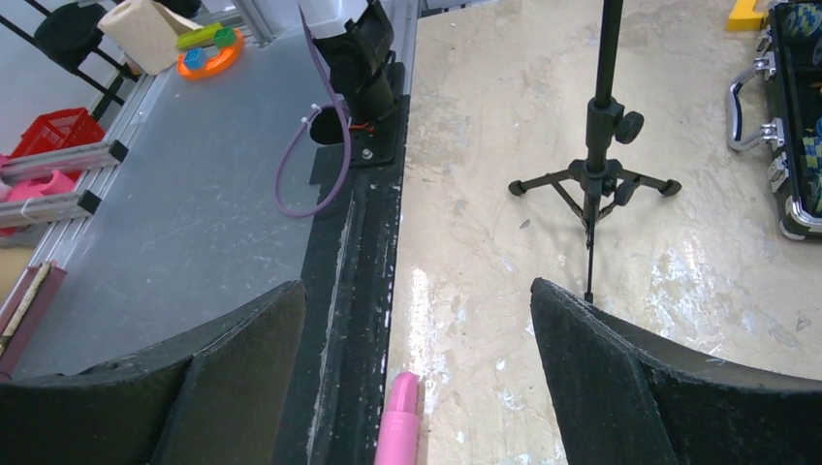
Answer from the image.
- What's the straight-line gap from fingertip to the pink microphone? Use inches. Return JSON.
- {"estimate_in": 9.2}
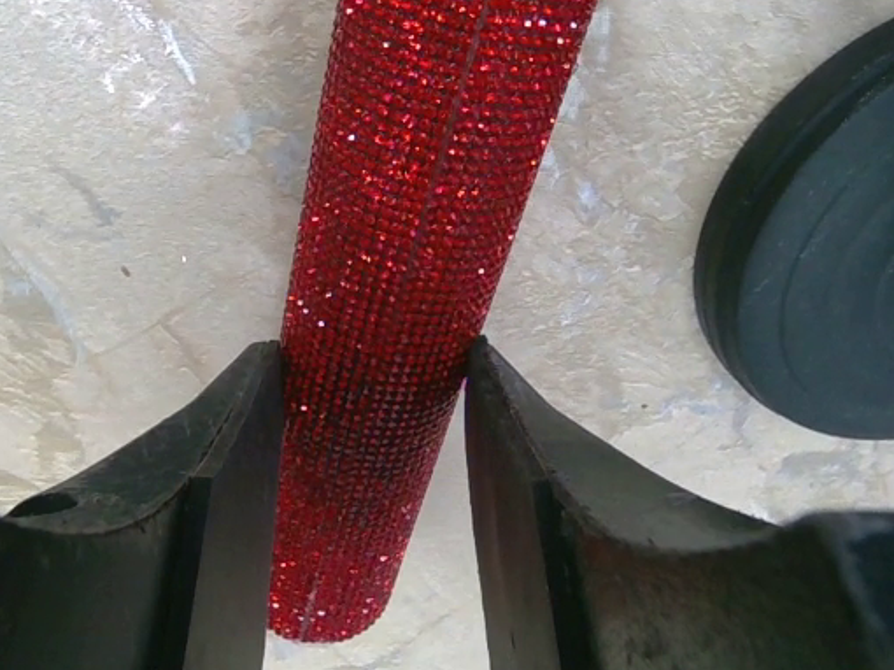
- What's the straight-line gap from fingertip to the glittery red microphone at (449, 100)? Use inches. Return JSON.
- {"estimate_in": 2.5}
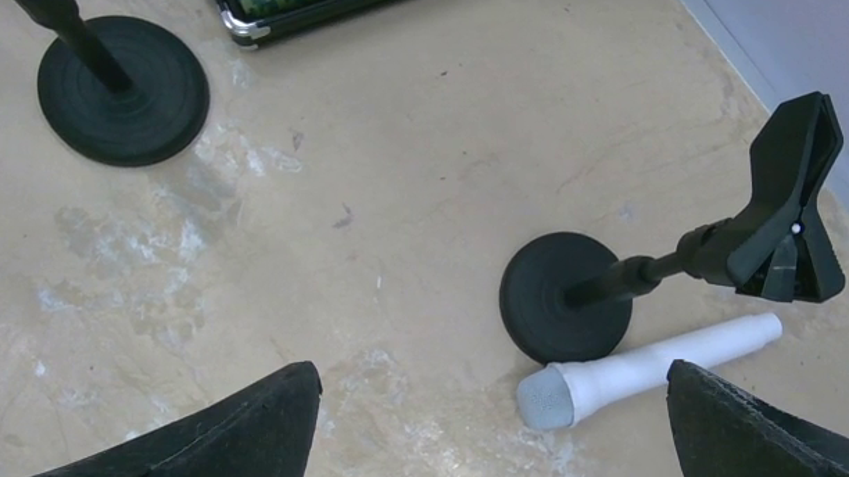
- What's the straight-line gap from fingertip to the white microphone? Use inches. Return JSON.
- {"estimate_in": 13.2}
